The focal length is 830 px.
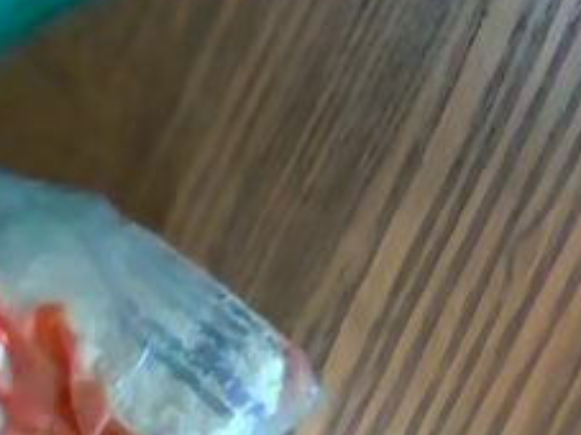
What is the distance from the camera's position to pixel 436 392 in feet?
0.478

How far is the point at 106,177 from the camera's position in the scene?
0.126 m

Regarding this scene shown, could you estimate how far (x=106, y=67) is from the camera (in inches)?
4.79

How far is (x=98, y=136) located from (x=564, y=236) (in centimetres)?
7.7

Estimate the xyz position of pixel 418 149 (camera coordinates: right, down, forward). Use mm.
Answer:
(20, -11, 134)

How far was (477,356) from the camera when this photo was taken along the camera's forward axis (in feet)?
0.477

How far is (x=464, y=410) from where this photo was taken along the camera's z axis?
0.483 ft

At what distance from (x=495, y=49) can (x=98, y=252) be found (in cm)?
7.3

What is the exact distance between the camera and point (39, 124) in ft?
0.400

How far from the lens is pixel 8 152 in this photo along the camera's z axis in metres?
0.122

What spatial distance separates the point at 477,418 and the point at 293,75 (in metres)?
0.067

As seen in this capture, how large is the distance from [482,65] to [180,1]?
0.157 feet

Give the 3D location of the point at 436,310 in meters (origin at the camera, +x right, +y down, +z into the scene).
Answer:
(0.023, 0.015, 0.142)

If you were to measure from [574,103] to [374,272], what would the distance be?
4.1cm

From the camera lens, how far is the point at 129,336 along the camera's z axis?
0.276ft

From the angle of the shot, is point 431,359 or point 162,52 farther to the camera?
point 431,359

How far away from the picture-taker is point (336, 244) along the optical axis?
0.445 ft

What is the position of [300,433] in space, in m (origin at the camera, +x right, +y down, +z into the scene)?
(0.001, 0.036, 0.142)
